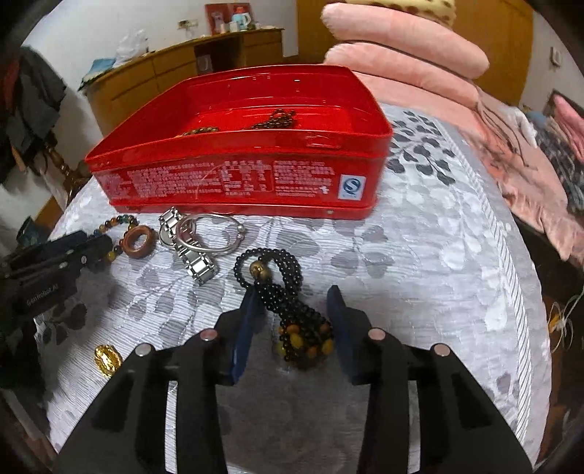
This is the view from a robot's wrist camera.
[INFO] the point at (260, 301) camera range: 12.2 cm.
[INFO] the red tin at (234, 182) camera distance: 13.9 cm.
[INFO] depth of the point at (279, 420): 8.5 cm.
